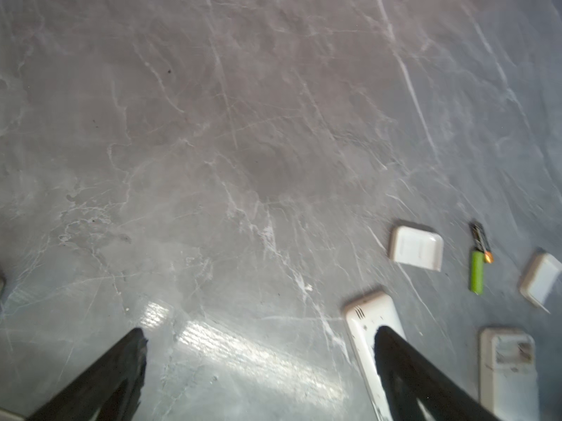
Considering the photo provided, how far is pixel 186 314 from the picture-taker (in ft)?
0.755

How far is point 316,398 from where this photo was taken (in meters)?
0.251

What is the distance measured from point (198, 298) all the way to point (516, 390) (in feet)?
1.146

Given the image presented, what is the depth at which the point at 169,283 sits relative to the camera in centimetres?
22.8

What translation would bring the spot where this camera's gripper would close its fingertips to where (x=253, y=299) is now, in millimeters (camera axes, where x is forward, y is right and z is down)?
(149, -20, 37)

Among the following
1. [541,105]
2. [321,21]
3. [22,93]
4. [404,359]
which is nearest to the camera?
[404,359]

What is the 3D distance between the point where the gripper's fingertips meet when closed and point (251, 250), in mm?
154

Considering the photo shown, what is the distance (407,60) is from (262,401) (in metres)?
0.392

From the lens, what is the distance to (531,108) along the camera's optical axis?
0.327 metres

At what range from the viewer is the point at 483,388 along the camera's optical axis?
0.289 m

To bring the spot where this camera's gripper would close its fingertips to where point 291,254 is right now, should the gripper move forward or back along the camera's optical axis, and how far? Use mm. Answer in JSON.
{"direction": "forward", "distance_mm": 160}

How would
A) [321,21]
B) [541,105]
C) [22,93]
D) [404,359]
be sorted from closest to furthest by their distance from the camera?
[404,359] → [22,93] → [321,21] → [541,105]

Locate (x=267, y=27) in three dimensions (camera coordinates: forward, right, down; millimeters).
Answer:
(263, -16, -194)

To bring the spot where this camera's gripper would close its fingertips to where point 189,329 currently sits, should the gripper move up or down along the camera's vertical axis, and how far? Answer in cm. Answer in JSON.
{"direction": "down", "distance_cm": 6.1}

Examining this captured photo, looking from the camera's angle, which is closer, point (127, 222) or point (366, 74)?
point (127, 222)

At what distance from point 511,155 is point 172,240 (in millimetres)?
412

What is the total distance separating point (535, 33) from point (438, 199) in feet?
0.838

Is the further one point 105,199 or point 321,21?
point 321,21

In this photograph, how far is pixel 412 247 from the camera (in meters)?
0.280

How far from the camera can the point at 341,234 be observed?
26.6cm

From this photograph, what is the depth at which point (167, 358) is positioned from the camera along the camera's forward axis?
0.224m

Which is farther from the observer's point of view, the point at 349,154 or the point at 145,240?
the point at 349,154

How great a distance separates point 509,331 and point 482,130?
221mm

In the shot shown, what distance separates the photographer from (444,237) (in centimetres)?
29.1

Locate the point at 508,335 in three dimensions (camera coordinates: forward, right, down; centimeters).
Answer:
(28.9, 25.2, 13.1)

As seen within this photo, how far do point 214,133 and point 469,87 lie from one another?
12.43 inches

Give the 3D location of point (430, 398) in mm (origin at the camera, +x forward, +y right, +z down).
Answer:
(73, 43, 50)
